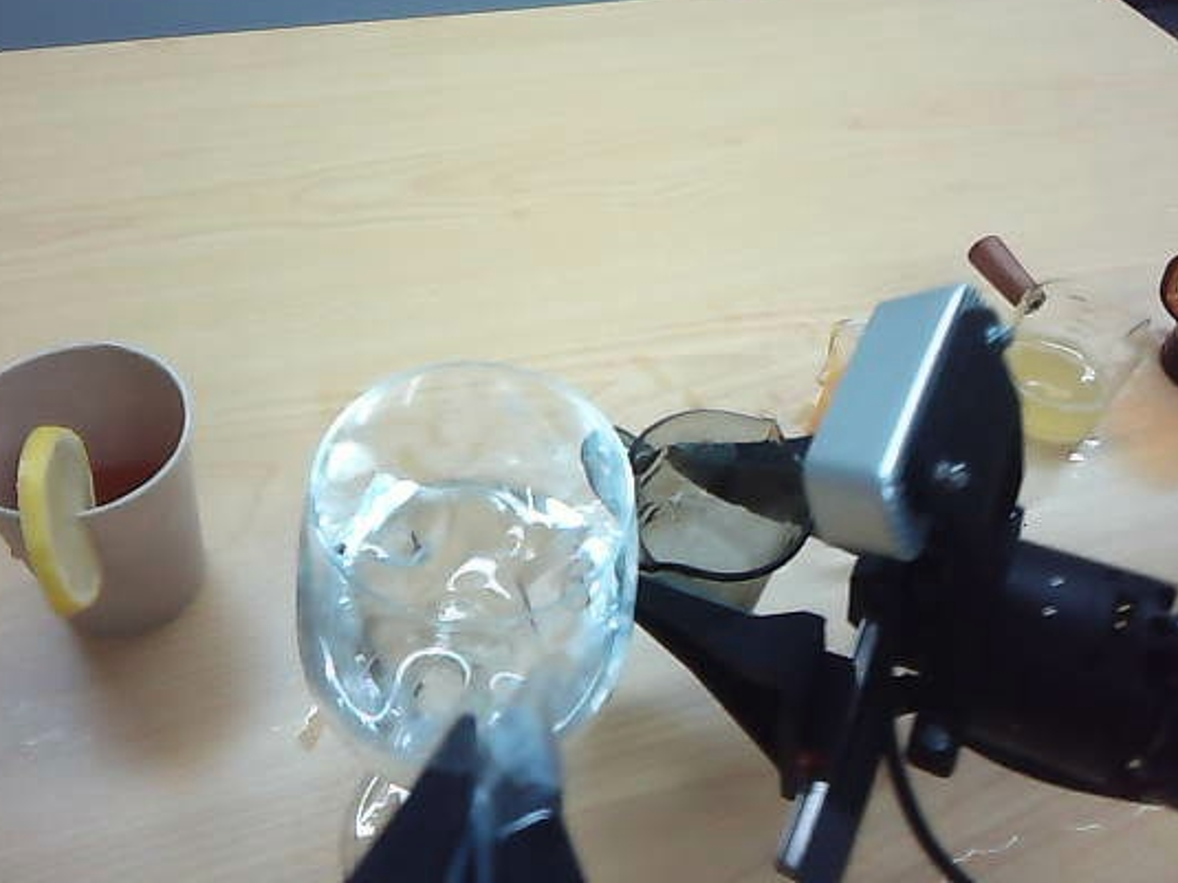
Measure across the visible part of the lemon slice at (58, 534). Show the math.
Real size ≈ 5.6 cm
Edges: (49, 425), (65, 614)
Size in pixels = √((65 − 49)² + (614 − 425)²) = 190 px
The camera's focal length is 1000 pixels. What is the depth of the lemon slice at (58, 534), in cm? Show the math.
Distance from the camera = focal length × real size / size in pixels = 1000 × 5.6 / 190 = 29.5 cm
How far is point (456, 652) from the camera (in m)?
0.188
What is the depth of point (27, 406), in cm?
35.2
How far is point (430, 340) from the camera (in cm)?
49.9
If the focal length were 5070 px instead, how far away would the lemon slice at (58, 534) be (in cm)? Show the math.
Distance from the camera = focal length × real size / size in pixels = 5070 × 5.6 / 190 = 149.4 cm
